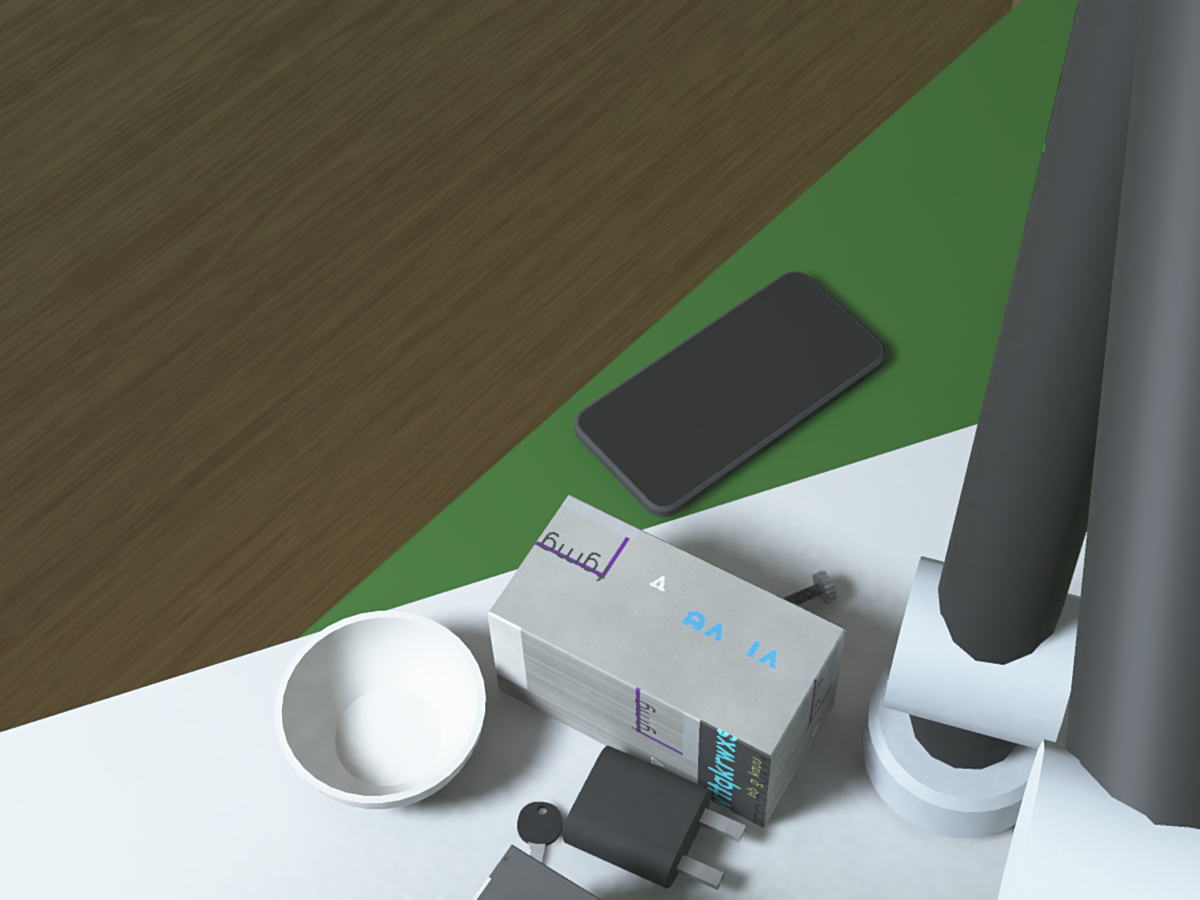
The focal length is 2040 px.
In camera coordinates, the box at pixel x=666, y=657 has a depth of 80.1 centimetres.
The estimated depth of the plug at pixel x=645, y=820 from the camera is 81.4 centimetres.
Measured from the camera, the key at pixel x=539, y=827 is 83.5 centimetres away.
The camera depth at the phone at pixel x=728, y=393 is 94.3 centimetres.
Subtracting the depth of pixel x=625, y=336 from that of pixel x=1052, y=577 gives -105.3 centimetres.
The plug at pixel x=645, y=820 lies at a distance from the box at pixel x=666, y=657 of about 6.8 centimetres.
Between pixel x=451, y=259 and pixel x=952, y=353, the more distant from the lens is pixel x=451, y=259.
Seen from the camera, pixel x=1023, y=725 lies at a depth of 75.1 centimetres.
